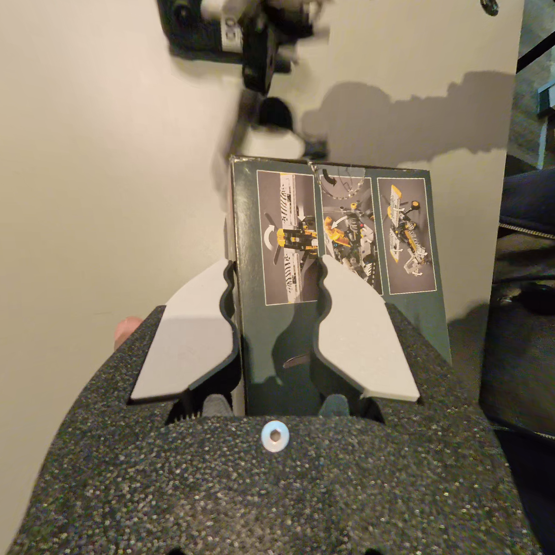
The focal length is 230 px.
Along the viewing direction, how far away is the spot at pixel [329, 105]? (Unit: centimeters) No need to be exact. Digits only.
26

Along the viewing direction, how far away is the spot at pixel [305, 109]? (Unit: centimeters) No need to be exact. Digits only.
25

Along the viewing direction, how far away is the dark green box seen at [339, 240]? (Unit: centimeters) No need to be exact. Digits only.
15

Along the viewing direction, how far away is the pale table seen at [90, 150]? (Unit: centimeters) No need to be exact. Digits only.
19

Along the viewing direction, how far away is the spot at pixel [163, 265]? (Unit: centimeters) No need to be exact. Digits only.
20

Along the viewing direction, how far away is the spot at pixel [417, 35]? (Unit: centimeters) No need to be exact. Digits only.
30

